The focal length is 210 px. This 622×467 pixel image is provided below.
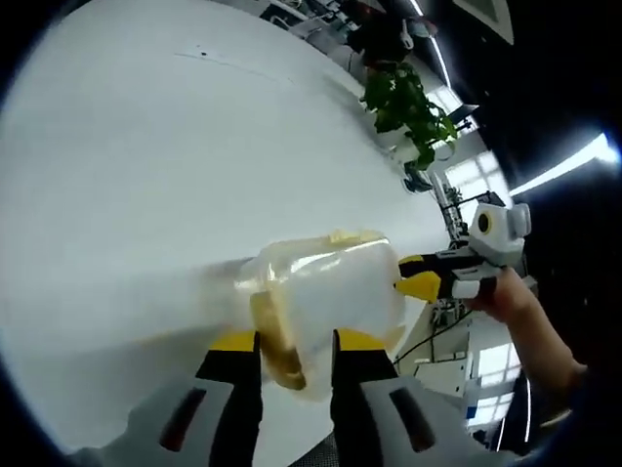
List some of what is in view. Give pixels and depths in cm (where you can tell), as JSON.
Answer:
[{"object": "clear container", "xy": [330, 286]}, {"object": "potted plant", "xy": [404, 106], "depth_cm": 48.7}]

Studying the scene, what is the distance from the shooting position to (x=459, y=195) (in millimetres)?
3264

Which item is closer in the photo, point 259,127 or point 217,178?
point 217,178

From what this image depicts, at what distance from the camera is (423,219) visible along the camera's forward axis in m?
0.71

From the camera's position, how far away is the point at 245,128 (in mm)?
221

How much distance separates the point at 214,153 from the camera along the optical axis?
0.591 feet

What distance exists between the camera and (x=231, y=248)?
0.17 meters

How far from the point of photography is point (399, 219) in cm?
49.9

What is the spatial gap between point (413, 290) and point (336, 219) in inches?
5.72

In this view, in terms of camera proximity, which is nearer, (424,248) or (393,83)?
(393,83)

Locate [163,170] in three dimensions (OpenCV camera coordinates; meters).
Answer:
(-0.126, -0.054, 0.138)

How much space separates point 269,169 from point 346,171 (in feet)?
0.58

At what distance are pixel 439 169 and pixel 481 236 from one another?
502.5cm

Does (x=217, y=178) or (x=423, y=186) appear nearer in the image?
(x=217, y=178)

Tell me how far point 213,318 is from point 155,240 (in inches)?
2.91

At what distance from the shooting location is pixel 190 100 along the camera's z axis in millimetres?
172

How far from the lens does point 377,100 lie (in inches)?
21.83

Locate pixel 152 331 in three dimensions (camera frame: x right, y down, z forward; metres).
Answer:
(-0.108, 0.068, 0.099)
